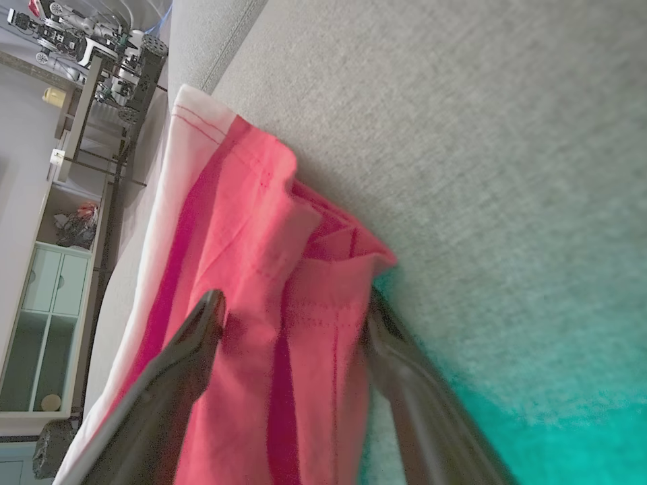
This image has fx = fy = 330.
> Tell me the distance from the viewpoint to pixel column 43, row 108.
approx. 266.4 centimeters
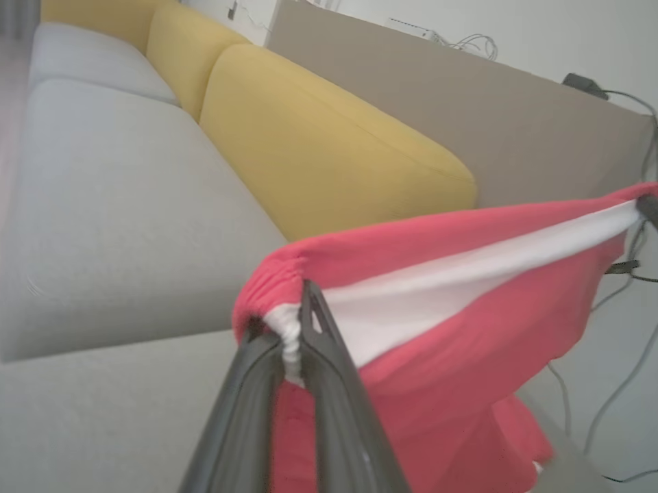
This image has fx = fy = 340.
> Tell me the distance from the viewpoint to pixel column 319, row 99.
approx. 90.9 centimeters
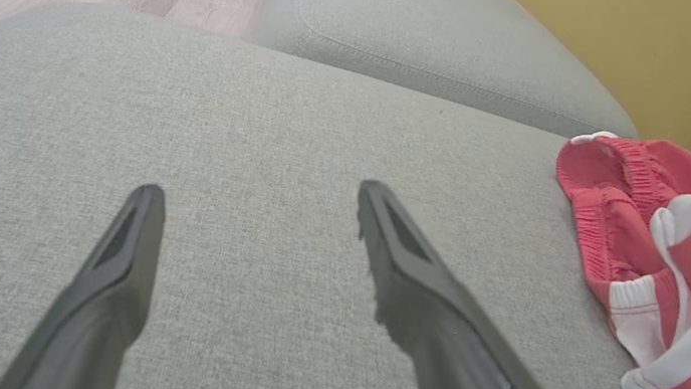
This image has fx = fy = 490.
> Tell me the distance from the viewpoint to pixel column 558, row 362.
approx. 26.5 centimeters
